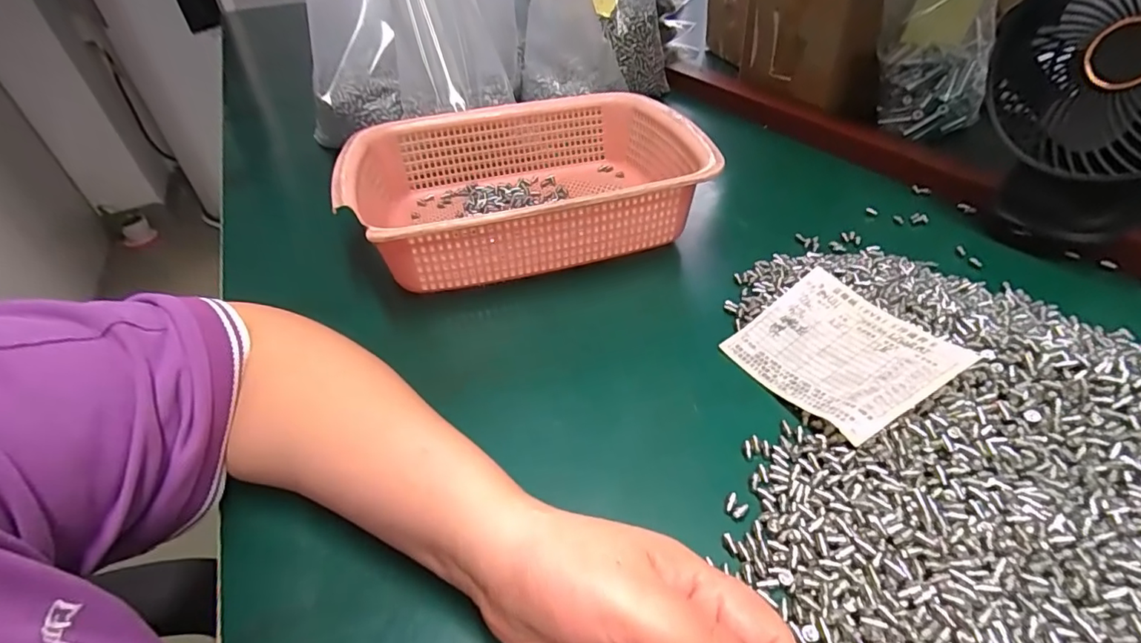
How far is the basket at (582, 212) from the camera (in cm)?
47.0
